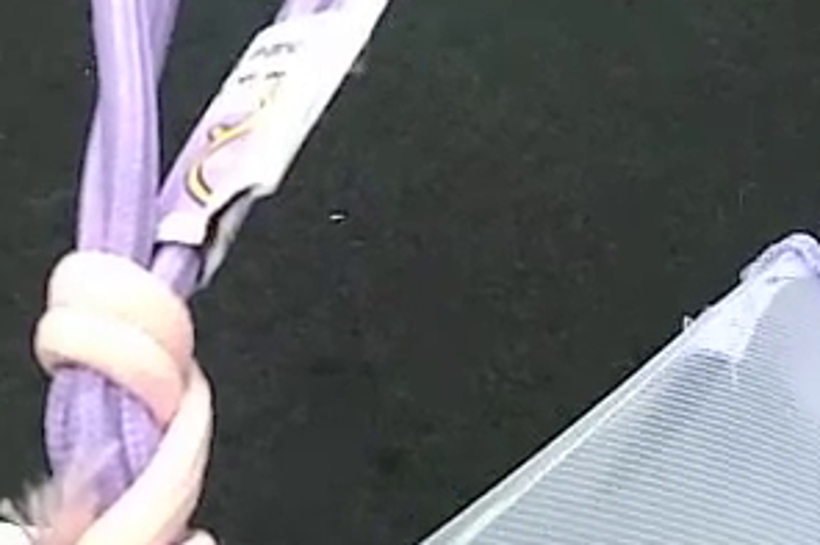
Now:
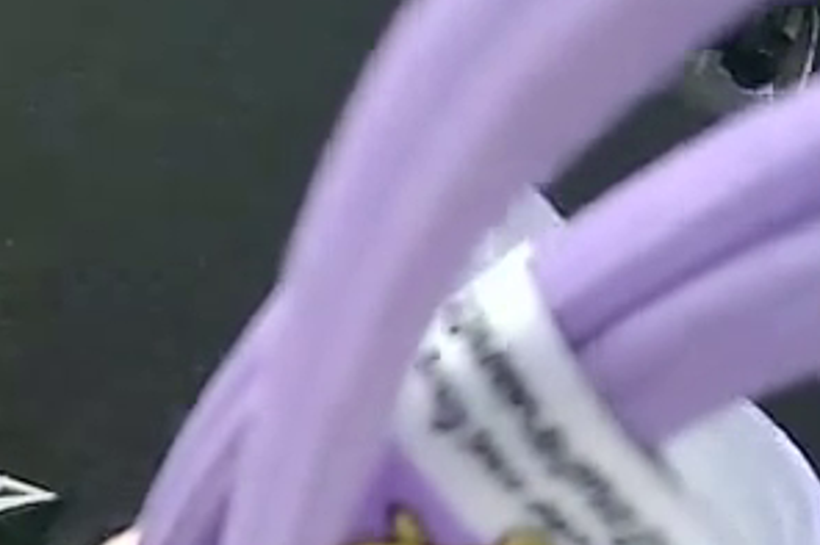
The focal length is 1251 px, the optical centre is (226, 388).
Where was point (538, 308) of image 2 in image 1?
moved
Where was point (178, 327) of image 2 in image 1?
[549, 335]
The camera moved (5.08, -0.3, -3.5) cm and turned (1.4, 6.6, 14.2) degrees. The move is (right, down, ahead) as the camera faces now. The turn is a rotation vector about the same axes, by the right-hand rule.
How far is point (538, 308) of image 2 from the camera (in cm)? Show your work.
Match in image 1: it moved, so can't triangulate
Depth by eye ≈ 7.3 cm
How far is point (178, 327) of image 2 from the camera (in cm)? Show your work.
Match in image 1: (549, 335)
Lens distortion: small
Without the rotation = (549, 335) rotated by (-1.4, -6.6, -14.2) degrees = (382, 308)
Parallax in x = 382 − 178 = 204 px
Pixels from centre = 382 − 226 = 156 px
Depth = (focal length × move right − pixels from centre × move ahead) ÷ parallax = (1251 × 5.08 − 156 × (-3.5)) ÷ 204 = (6355.08 − (-546)) ÷ 204 = 6901.08 ÷ 204 = 33.8 cm
